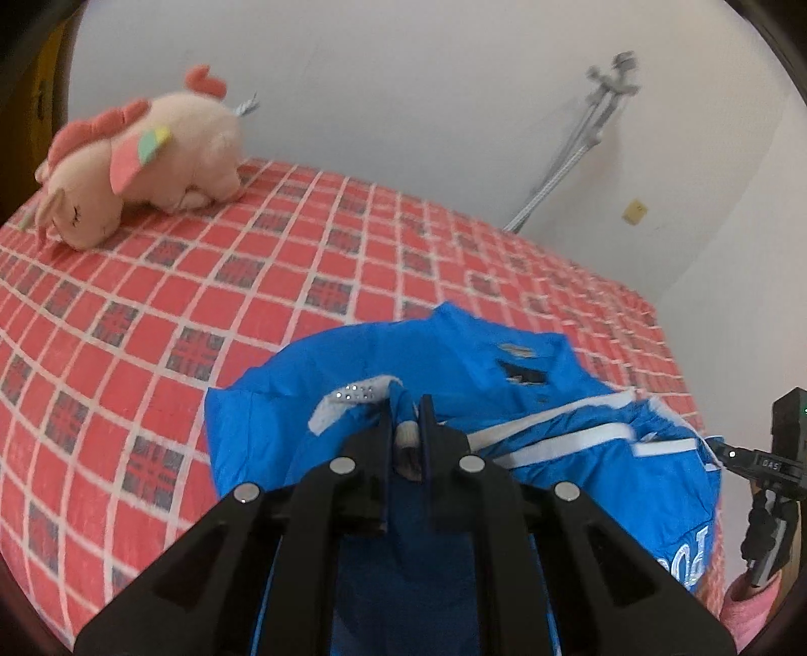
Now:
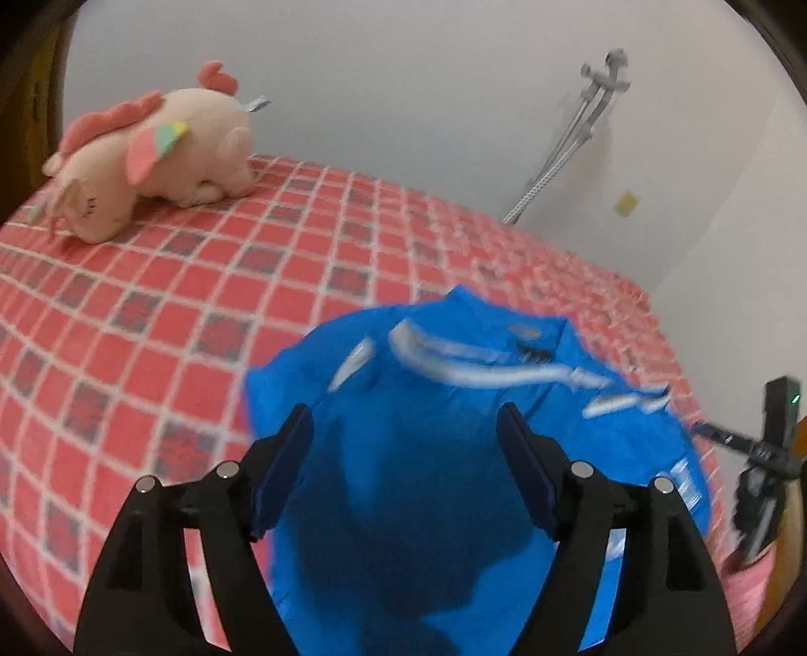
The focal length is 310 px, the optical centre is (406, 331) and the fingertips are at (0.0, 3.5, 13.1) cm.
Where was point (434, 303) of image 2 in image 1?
[418, 320]
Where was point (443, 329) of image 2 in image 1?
[425, 348]
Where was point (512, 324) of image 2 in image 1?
[503, 343]
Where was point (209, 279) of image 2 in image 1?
[186, 291]
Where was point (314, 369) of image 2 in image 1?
[275, 391]
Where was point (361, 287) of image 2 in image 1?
[341, 301]
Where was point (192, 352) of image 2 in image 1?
[165, 368]
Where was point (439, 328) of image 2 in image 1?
[420, 346]
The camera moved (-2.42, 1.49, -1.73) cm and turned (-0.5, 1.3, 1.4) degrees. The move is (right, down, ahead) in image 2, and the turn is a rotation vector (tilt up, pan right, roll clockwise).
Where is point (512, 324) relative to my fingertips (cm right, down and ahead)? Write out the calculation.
In image 1: (503, 343)
Lens distortion: too large to triangulate
Depth by eye ~ 34.1 cm
Right of the camera ~ 12.2 cm
Down from the camera ~ -0.8 cm
Offset = (right, down, depth) - fingertips = (12.2, -0.8, 34.1) - (0.0, 3.5, 13.1) = (12.2, -4.3, 21.0) cm
Between the fingers? no
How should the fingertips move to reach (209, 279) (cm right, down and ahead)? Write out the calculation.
In image 1: (186, 291)
Lens distortion: too large to triangulate
Depth by eye ~ 24.3 cm
Right of the camera ~ -18.3 cm
Down from the camera ~ -4.8 cm
Offset = (right, down, depth) - fingertips = (-18.3, -4.8, 24.3) - (0.0, 3.5, 13.1) = (-18.3, -8.3, 11.2) cm
Between the fingers? no
